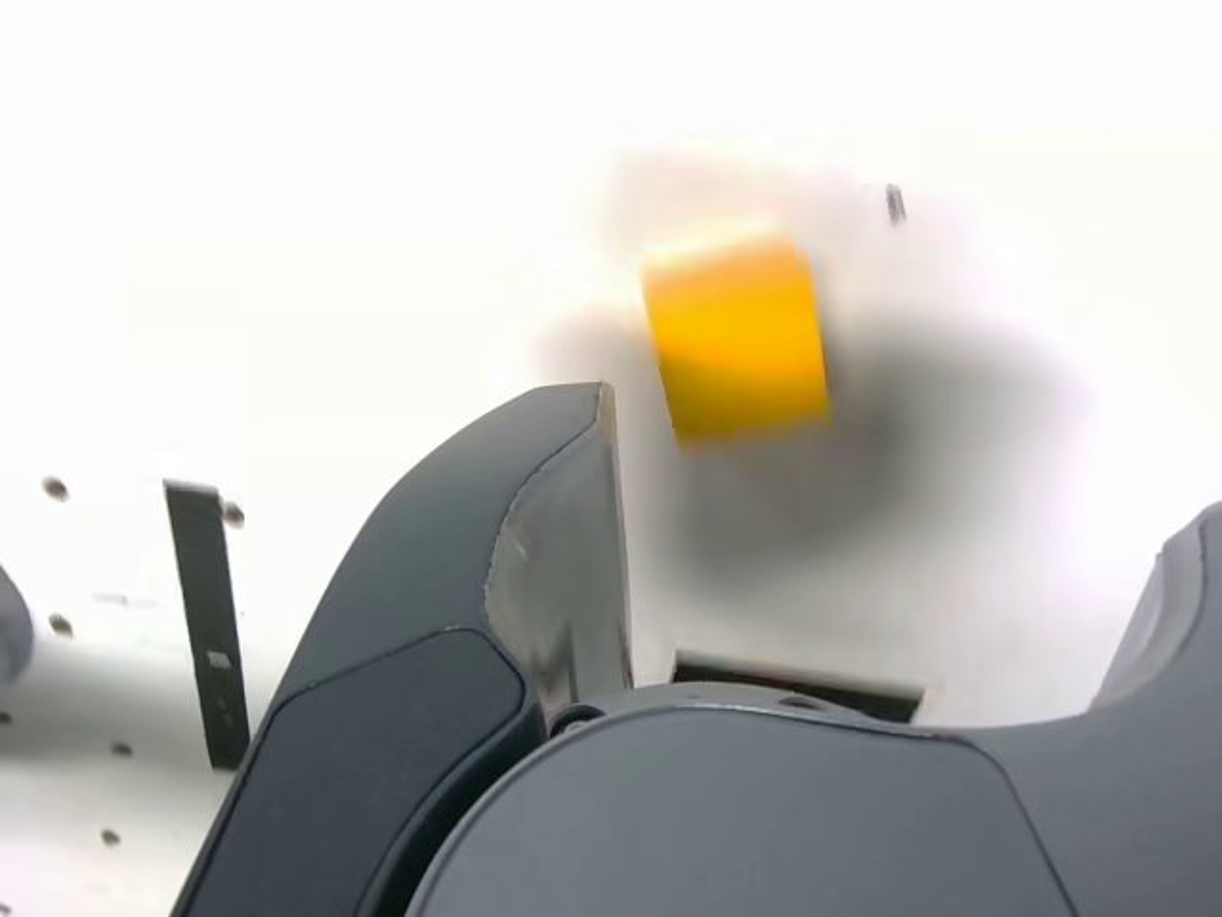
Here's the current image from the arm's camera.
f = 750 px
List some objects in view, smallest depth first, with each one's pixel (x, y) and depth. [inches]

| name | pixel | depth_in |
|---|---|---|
| yellow cube | [736, 331] | 7.2 |
| black strip | [195, 512] | 10.4 |
| black strip | [875, 703] | 11.3 |

